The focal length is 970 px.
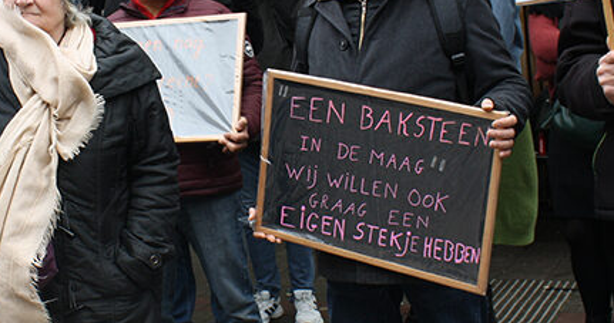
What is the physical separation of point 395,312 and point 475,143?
639 millimetres

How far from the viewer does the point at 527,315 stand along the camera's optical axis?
5.53 meters

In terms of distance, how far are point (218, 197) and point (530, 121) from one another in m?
1.77

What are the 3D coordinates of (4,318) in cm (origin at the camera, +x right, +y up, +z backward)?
(-89, -47, -281)

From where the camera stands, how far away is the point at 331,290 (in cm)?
322

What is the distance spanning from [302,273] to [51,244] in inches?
111

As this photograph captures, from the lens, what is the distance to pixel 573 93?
3.05 m

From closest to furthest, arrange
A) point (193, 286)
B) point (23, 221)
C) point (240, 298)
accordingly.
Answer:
point (23, 221) < point (240, 298) < point (193, 286)

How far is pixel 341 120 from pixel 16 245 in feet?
3.52

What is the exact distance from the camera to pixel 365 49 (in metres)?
3.08

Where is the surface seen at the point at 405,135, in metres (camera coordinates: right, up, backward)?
(0.30, 0.08, -3.03)

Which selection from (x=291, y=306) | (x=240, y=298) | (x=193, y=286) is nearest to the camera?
(x=240, y=298)

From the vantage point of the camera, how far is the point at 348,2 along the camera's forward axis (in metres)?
3.13

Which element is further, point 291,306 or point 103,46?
point 291,306

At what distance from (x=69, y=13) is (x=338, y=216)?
108cm

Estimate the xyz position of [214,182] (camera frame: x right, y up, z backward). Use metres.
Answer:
(-0.39, -0.09, -4.12)

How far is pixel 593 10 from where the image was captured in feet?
10.1

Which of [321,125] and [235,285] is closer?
[321,125]

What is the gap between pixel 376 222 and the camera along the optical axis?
308cm

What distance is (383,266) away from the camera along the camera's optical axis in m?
3.02

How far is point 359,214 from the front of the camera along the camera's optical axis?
3109 millimetres

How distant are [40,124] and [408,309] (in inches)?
118

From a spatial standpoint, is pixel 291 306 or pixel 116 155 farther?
pixel 291 306
